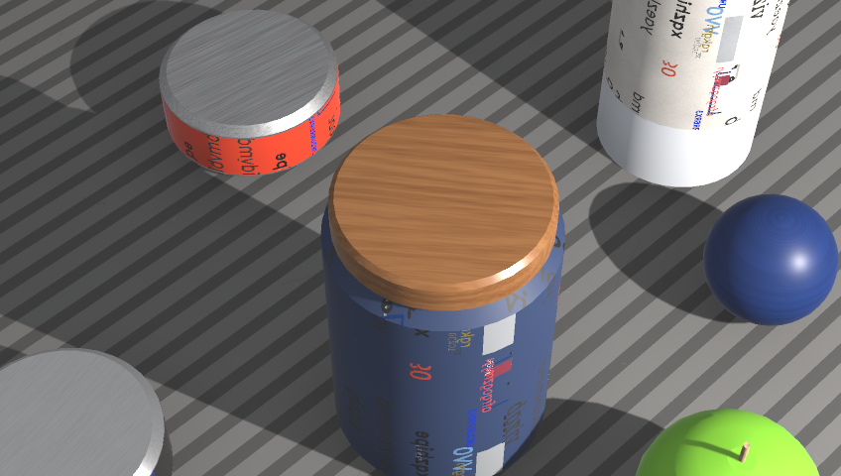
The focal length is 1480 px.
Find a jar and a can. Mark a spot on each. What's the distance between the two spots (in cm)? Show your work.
Jar: pixel (441, 295), depth ≈ 49.8 cm
Can: pixel (250, 92), depth ≈ 69.1 cm
Gap across the image ≈ 12.3 cm
Depth gap = 69.1 - 49.8 = 19.3 cm
Total distance = √(gap across the image² + depth gap²) = √(12.3² + 19.3²) = 22.9 cm
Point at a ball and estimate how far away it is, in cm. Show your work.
Position in the image: (771, 260)
Opposite edges: (770, 194), (770, 325)
Span in pixels = 325 - 194 = 131 px
Real span ≈ 5.5 cm
Depth = focal length × real span / span in pixels = 1480 × 5.5 / 131 = 62.1 cm
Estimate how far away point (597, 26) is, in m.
0.768
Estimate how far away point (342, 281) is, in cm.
52.0
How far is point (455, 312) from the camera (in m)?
0.508
